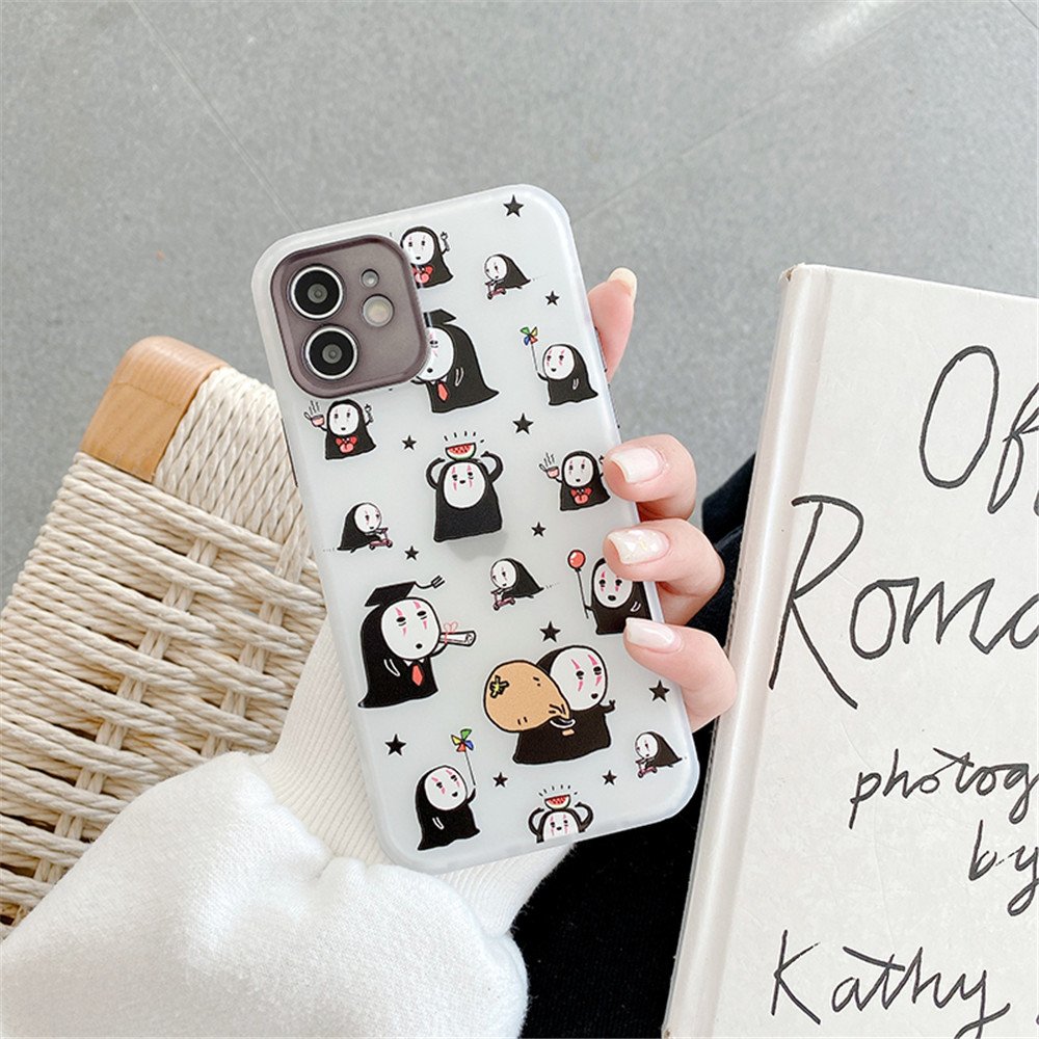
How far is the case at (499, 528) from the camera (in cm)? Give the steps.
Opposite edges: (398, 210), (549, 846)
True span ≈ 15.1 cm
Span in the image = √((549 − 398)² + (846 − 210)²) = 654 px
Focal length ≈ 1040 px
Distance from the camera = focal length × true span / span in the image = 1040 × 15.1 / 654 = 24.0 cm
